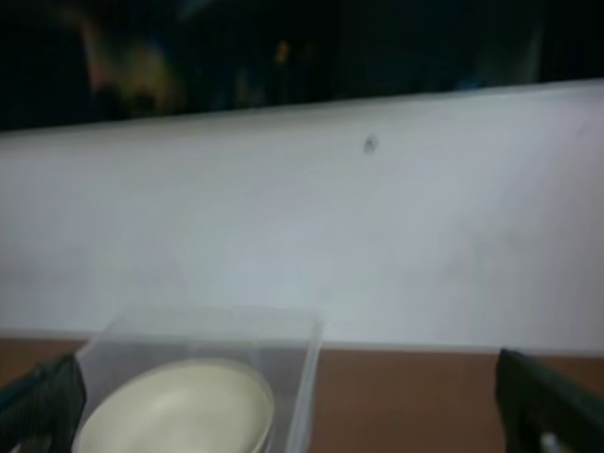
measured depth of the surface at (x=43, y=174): 0.70 m
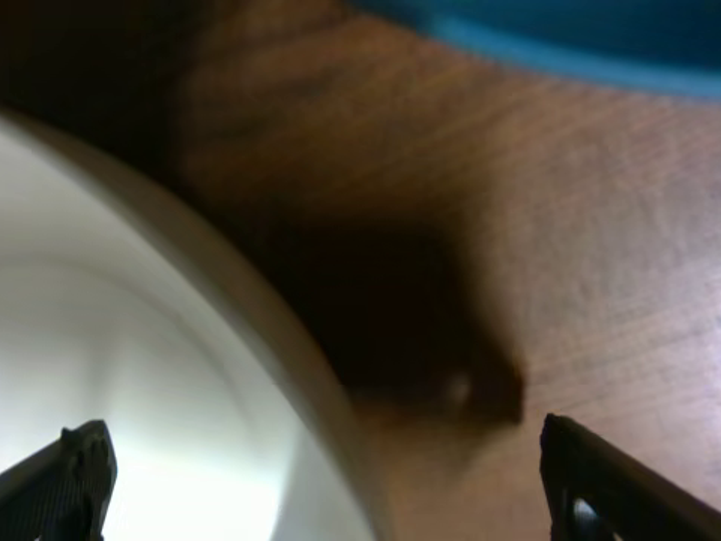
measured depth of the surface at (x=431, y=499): 0.12 m
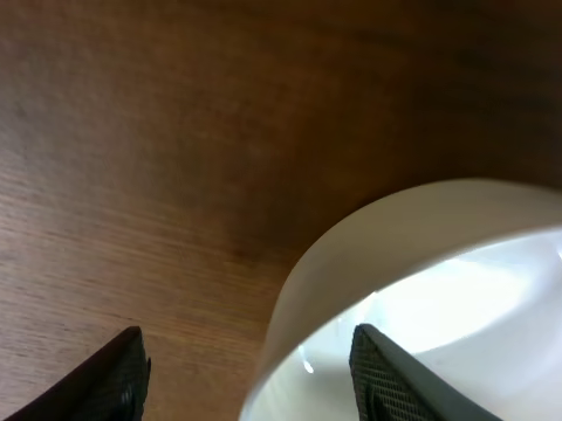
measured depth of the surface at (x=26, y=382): 0.14 m
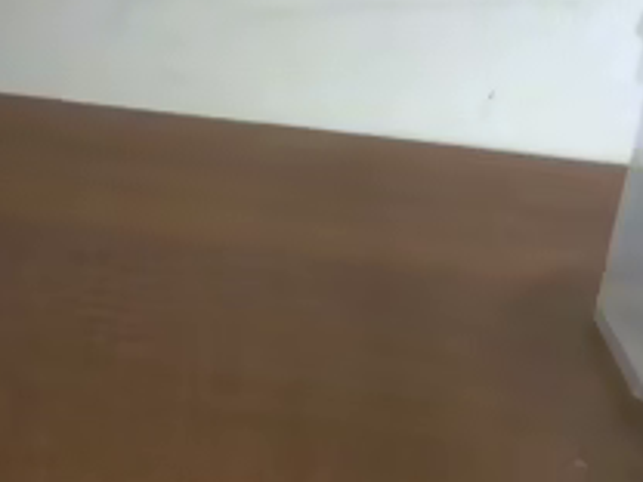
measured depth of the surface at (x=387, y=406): 0.42 m
